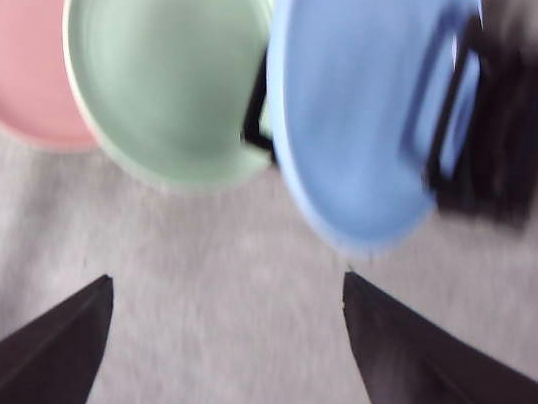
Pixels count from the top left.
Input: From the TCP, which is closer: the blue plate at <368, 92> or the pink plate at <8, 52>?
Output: the blue plate
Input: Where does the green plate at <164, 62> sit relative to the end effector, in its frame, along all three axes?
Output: left: 4.5 cm, up: 3.4 cm, forward: 23.3 cm
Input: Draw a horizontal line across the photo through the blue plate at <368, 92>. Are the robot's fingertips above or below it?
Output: below
